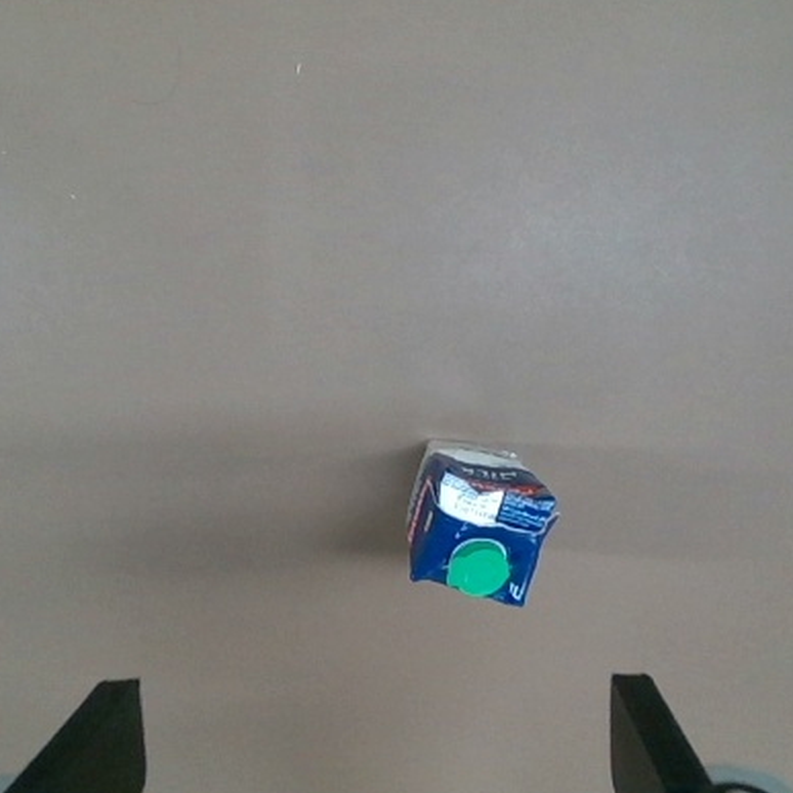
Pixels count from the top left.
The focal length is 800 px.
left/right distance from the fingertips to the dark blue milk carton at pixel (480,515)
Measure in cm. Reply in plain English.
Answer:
Centering the tool tip on the dark blue milk carton at pixel (480,515) calls for a sideways translation of 4.1 cm right.
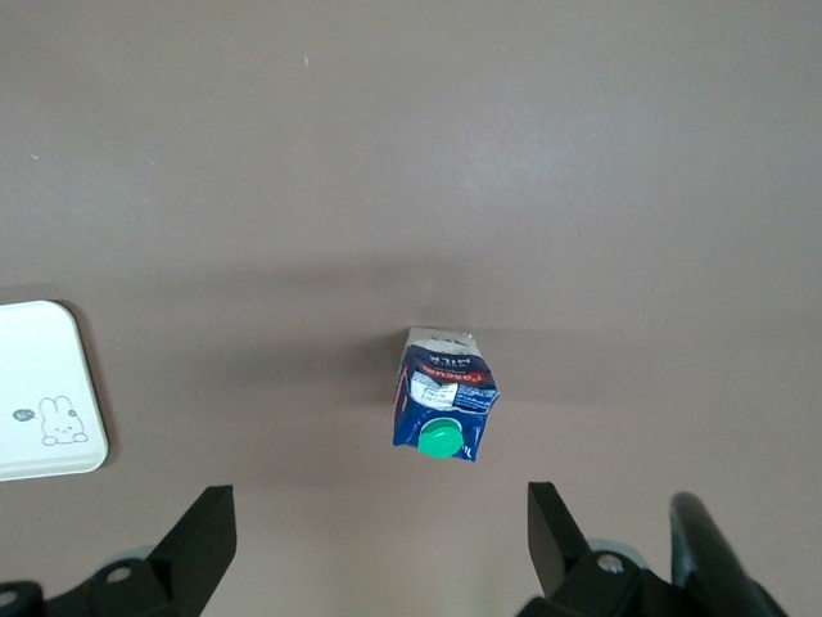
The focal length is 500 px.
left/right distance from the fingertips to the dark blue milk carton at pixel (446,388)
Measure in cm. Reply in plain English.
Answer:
Centering the tool tip on the dark blue milk carton at pixel (446,388) calls for a sideways translation of 3.7 cm right.
